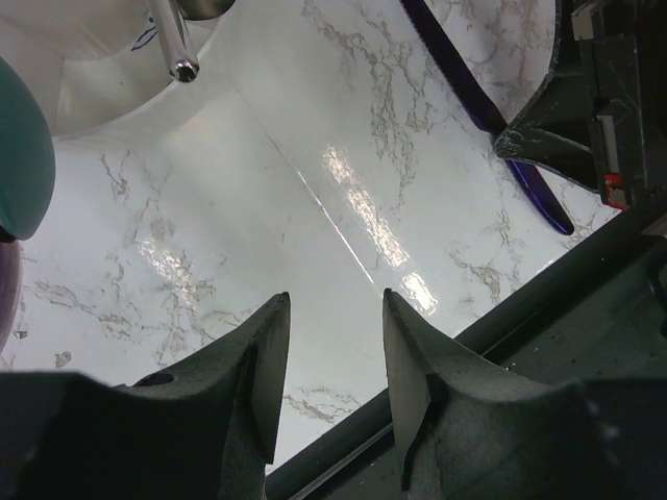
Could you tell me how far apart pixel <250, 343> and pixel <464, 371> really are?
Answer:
about 4.8 cm
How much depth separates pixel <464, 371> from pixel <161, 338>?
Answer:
about 15.7 cm
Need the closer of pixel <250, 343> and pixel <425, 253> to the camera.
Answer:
pixel <250, 343>
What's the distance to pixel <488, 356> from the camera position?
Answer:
about 29.6 cm
